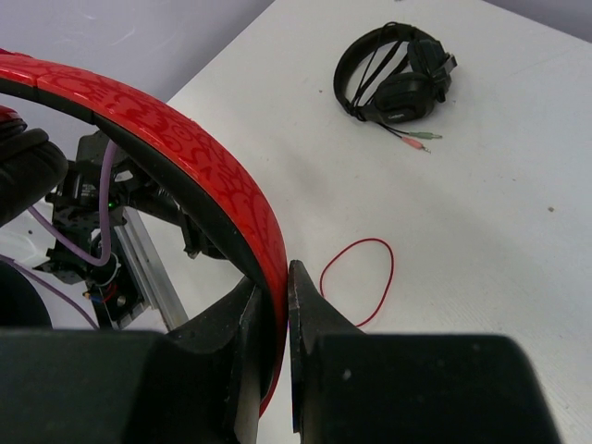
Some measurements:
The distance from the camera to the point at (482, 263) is 44.1 cm.
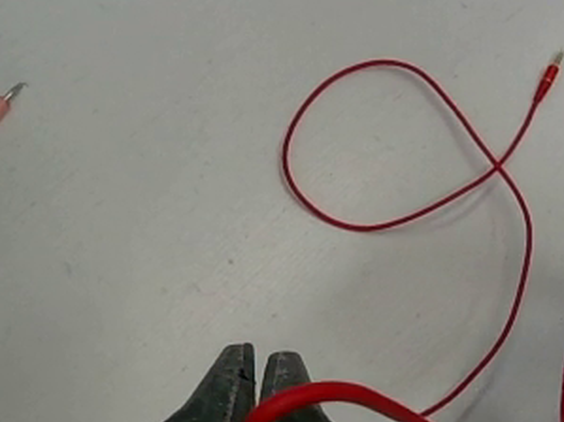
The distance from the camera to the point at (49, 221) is 41.2 cm.
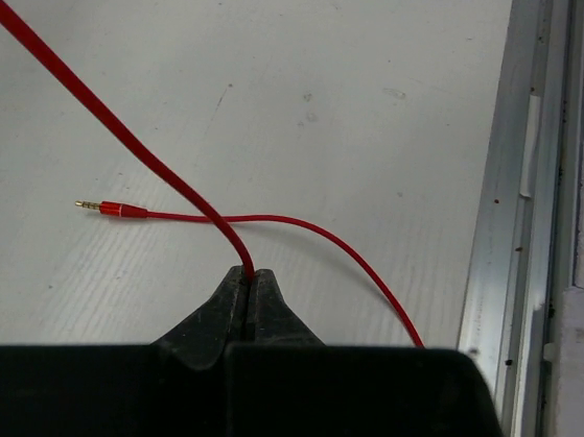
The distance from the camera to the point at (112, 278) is 20.1 cm.
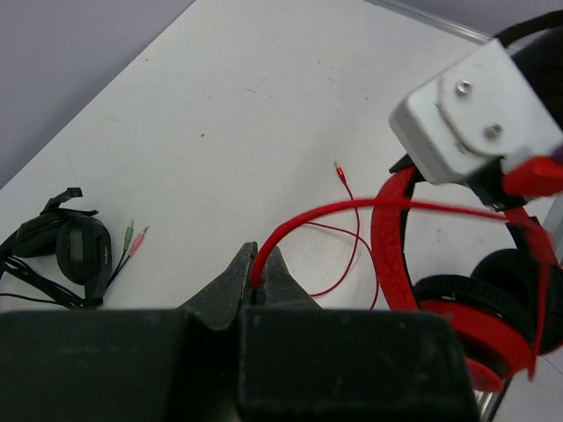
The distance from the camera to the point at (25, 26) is 46.9 cm.
